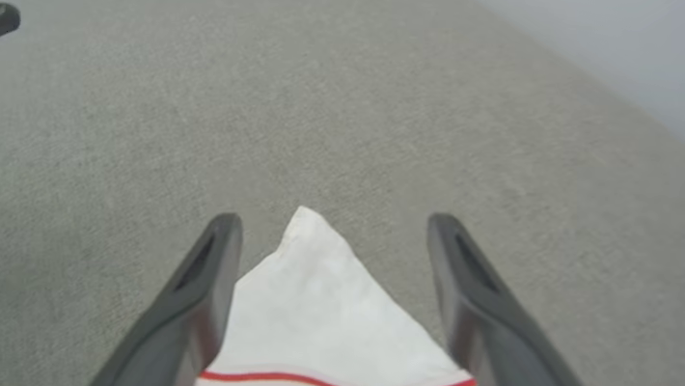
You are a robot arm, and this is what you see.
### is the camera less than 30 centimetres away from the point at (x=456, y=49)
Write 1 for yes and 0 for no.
0

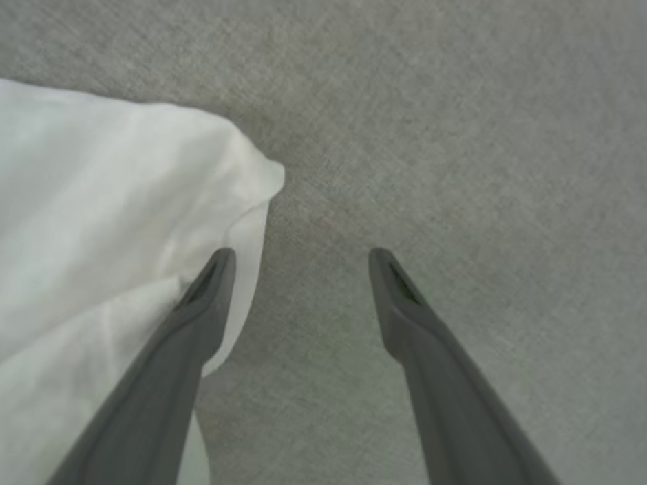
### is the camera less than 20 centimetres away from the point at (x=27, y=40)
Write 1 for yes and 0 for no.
1

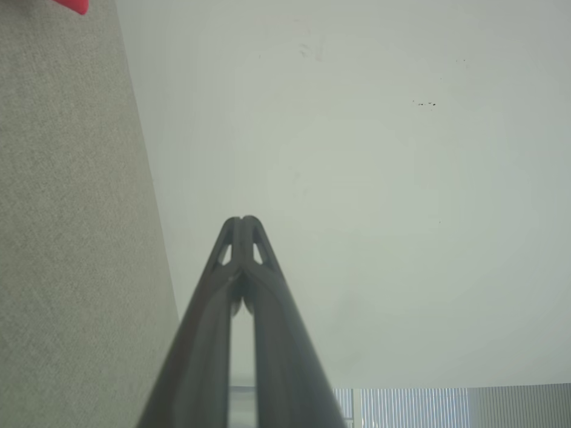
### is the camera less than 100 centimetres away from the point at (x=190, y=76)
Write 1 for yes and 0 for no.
1

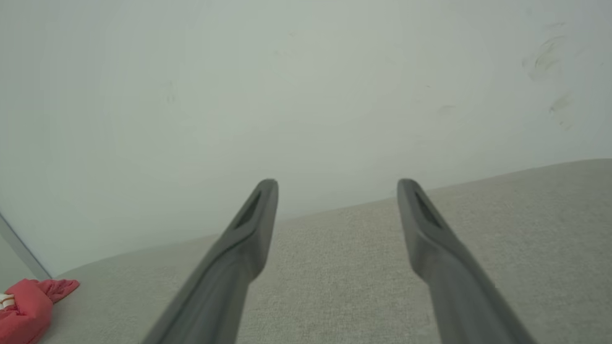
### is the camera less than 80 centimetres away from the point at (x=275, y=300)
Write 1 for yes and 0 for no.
1

